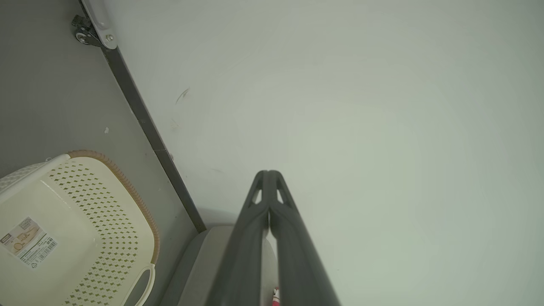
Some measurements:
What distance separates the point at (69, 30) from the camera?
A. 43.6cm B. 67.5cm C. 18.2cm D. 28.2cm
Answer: A.
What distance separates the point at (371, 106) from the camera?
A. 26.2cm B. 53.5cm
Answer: B.
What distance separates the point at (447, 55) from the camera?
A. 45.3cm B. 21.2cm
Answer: A.
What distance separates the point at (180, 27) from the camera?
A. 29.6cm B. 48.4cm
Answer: B.
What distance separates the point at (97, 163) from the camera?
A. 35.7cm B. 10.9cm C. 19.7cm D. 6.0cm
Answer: A.
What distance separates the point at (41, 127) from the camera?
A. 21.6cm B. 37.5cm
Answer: B.
